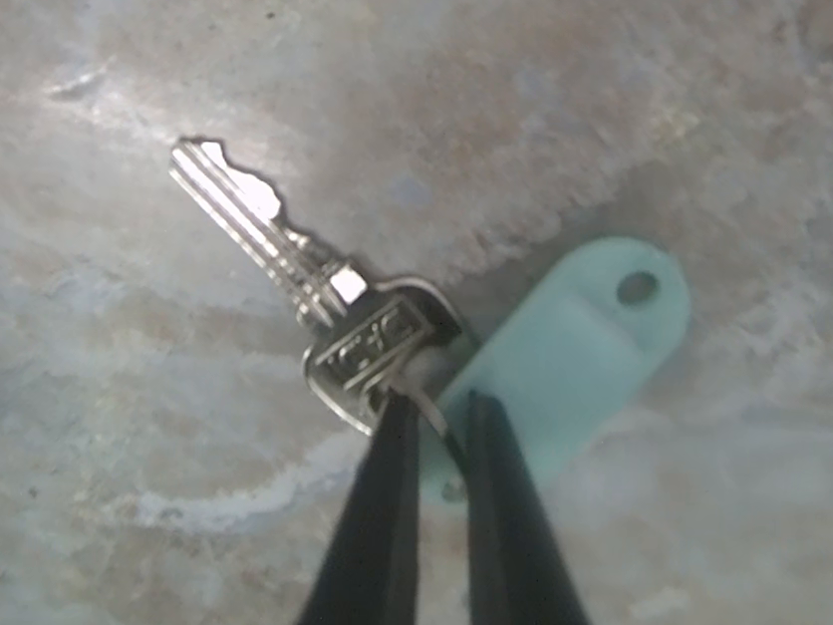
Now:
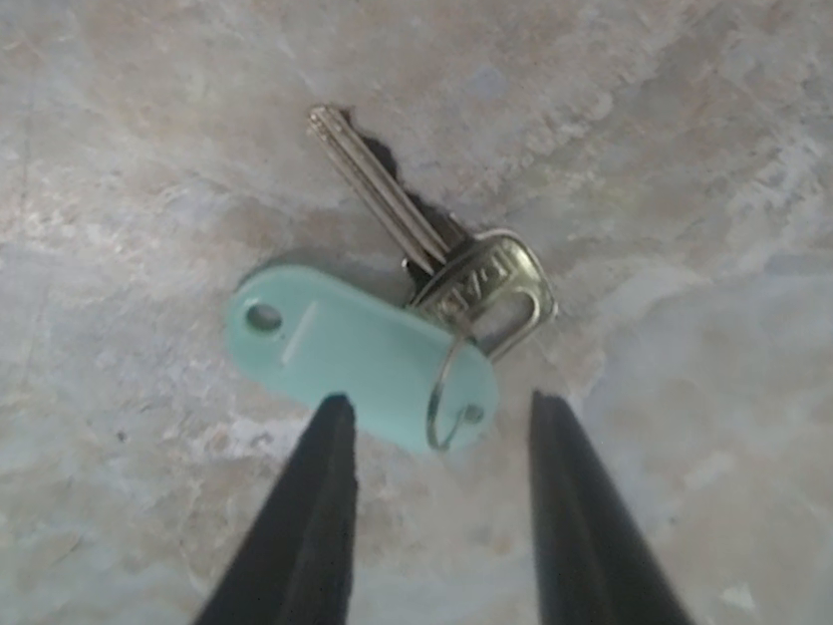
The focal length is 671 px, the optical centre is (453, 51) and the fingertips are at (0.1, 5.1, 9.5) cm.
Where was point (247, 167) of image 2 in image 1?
[140, 259]
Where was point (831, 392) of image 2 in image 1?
[812, 549]
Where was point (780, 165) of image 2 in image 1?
[769, 311]
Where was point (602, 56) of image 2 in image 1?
[548, 173]
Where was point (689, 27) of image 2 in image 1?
[661, 148]
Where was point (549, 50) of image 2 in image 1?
[483, 162]
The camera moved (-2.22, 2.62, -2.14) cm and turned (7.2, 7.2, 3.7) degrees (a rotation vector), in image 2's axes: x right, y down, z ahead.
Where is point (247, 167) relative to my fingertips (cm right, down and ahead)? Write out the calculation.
Same point in image 1: (140, 259)
Lens distortion: small
With the camera's turn undone = (140, 259) rotated by (-7.2, -7.2, -3.7) degrees = (29, 401)
Parallax in y = 401 − 167 = 234 px
Pixels from centre = 401 − 51 = 350 px
Depth = (focal length × move down − pixels from centre × move ahead) ÷ parallax = (671 × 2.62 − 350 × (-2.14)) ÷ 234 = (1758.02 − (-749)) ÷ 234 = 2507.02 ÷ 234 = 10.7 cm
Right of the camera ≈ -3.3 cm
Down from the camera ≈ 1.7 cm
Offset = (right, down, depth) − fingertips = (-3.3, 1.7, 10.7) − (0.1, 5.1, 9.5) = (-3.4, -3.4, 1.2) cm
Would the fingertips close on that exact spot? no
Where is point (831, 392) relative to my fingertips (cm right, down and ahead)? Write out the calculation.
Same point in image 1: (812, 549)
Lens distortion: small
With the camera's turn undone = (812, 549) rotated by (-7.2, -7.2, -3.7) degrees = (775, 632)
Parallax in y = 632 − 392 = 240 px
Pixels from centre = 632 − 51 = 581 px
Depth = (focal length × move down − pixels from centre × move ahead) ÷ parallax = (671 × 2.62 − 581 × (-2.14)) ÷ 240 = (1758.02 − (-1243.34)) ÷ 240 = 3001.36 ÷ 240 = 12.5 cm
Right of the camera ≈ 7.1 cm
Down from the camera ≈ 5.9 cm
Offset = (right, down, depth) − fingertips = (7.1, 5.9, 12.5) − (0.1, 5.1, 9.5) = (7.0, 0.8, 3.0) cm
Would the fingertips close on that exact spot? no
